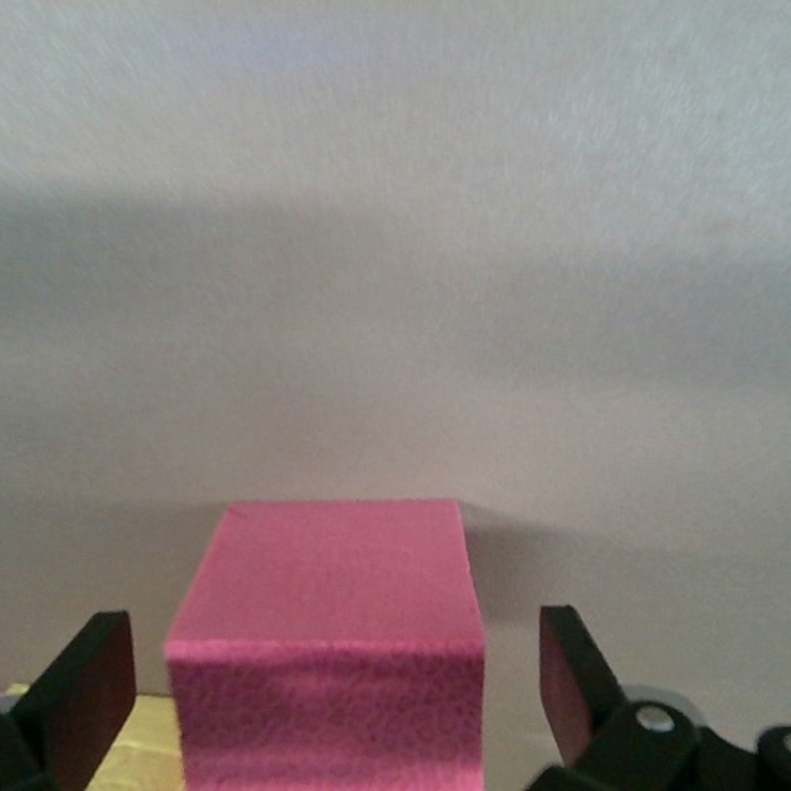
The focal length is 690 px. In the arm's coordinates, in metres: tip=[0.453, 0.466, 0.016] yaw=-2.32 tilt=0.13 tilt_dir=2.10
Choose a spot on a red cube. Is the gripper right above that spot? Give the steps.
Red cube: at (327, 666)
Spot straight below the gripper: (339, 616)
Gap right in the image ~ 0.002 m
Gap up in the image ~ 0.017 m, after correcting for the viewing angle (in raw pixels, the point is below the landing spot)
Image right, in the arm's axes = (cos(yaw), sin(yaw)) = (cos(-2.32), sin(-2.32)) = (-0.681, -0.732)
Image up, in the arm's axes = (-sin(yaw), cos(yaw)) = (0.732, -0.681)
Move = gap right * image right + gap up * image up = 0.002 * (-0.681, -0.732) + 0.017 * (0.732, -0.681) = (0.011, -0.013) m
Goal = tip + move = (0.453, 0.466) + (0.011, -0.013) = (0.464, 0.453) m
Distance to move = sqrt(0.011**2 + (-0.013)**2) = 0.017 m
Lined up (within 0.02 m)? 0.017 < 0.02, so yes
